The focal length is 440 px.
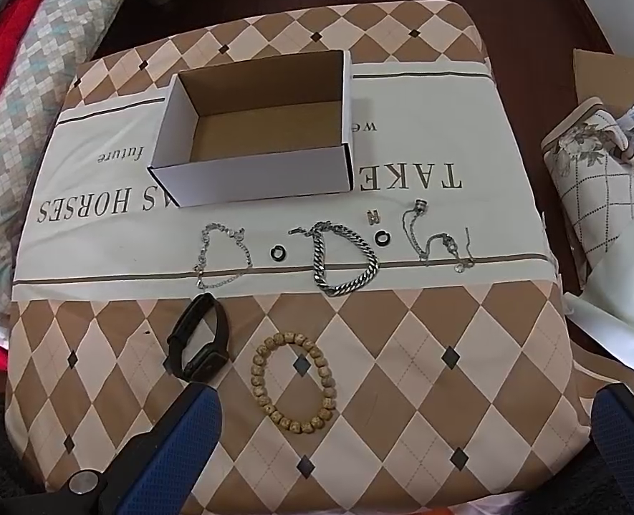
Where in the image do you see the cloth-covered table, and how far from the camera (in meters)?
[453,317], 0.349 meters

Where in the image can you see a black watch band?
[199, 337]

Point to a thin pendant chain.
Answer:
(422, 253)

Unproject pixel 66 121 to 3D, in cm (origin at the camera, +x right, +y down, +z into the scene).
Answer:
(-35.5, -18.2, 52.0)

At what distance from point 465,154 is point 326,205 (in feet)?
0.475

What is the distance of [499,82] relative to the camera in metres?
0.994

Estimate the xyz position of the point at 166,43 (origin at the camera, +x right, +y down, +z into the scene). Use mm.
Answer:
(-223, -292, 542)

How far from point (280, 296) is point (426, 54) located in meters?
0.321

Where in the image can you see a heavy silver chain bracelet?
[344, 260]

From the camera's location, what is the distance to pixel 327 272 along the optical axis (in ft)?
1.250

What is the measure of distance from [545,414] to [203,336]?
29.5 cm

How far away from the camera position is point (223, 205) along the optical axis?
0.423 metres

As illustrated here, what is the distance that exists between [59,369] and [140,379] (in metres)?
0.106

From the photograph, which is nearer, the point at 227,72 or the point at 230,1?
the point at 227,72

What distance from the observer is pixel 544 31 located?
105.7 cm

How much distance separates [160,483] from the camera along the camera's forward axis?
0.082 metres

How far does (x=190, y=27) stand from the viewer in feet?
4.088

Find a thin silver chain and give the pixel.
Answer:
(223,257)

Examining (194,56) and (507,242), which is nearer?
(507,242)

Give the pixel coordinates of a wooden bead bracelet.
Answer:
[294,381]

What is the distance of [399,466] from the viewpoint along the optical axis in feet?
1.022

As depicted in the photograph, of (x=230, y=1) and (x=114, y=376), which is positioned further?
(x=230, y=1)

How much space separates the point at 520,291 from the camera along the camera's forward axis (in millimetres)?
346
